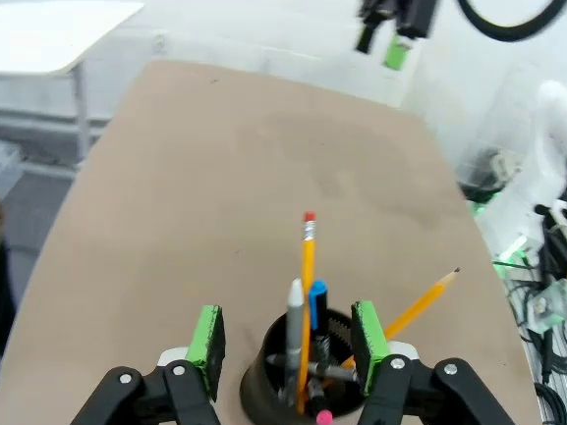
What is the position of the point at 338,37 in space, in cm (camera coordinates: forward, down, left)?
(151.0, -81.5, -25.8)

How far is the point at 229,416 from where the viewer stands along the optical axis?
25.6cm

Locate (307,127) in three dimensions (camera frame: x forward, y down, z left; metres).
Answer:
(0.584, -0.143, -0.040)

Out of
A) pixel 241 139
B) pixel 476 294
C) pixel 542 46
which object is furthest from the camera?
pixel 542 46

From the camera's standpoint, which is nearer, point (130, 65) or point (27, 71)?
point (27, 71)

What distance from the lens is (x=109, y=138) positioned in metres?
0.443

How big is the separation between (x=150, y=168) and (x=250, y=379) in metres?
0.292

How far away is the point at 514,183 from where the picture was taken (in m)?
0.642

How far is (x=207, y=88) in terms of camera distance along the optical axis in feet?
1.951

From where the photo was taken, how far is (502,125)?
179.2 cm

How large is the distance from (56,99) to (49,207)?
0.742 metres

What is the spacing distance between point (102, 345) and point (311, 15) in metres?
1.569

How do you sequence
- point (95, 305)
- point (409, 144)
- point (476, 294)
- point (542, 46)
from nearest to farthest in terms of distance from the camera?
point (95, 305)
point (476, 294)
point (409, 144)
point (542, 46)

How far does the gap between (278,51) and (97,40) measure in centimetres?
101.6

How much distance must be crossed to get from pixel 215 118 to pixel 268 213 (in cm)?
20.6

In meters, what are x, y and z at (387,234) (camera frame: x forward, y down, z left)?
(0.453, 0.028, -0.137)

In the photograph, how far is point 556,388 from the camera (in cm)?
49.6

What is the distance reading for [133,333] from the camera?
28.2cm

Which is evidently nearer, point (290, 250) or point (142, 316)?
point (142, 316)

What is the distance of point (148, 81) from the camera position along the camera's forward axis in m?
0.569

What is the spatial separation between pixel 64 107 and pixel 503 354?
2.099 meters

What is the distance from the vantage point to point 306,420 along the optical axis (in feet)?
0.654

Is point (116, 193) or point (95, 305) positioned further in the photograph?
point (116, 193)
